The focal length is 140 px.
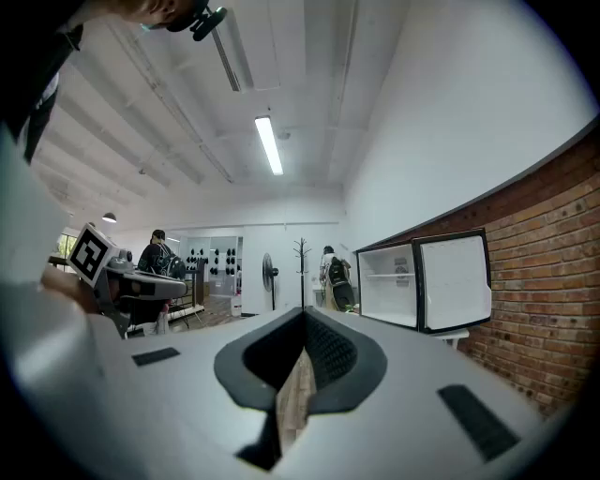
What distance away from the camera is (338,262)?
2137 mm

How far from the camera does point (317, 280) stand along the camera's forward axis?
2.806m

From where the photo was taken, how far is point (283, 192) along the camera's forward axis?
10.911 feet

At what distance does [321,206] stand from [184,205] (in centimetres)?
380.7

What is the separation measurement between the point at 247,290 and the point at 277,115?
3.187 meters

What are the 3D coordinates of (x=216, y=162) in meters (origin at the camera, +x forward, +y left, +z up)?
(2.568, 1.860, 1.625)

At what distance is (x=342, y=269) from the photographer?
2.077 m

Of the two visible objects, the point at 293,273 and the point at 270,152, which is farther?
the point at 293,273

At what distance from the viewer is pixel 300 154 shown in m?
2.497

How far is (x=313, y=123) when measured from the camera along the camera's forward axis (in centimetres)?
179.1

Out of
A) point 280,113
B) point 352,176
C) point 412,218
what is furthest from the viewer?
point 352,176

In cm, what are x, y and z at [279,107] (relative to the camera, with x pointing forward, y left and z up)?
(153.6, 31.3, 180.8)

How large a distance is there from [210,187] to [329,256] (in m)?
3.629

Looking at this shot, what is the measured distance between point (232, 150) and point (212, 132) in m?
0.543

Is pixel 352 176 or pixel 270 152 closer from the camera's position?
pixel 270 152

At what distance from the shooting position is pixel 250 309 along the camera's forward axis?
2684mm

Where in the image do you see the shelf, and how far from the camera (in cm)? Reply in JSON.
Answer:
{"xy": [393, 275], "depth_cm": 82.6}

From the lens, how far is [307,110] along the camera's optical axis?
157.8cm
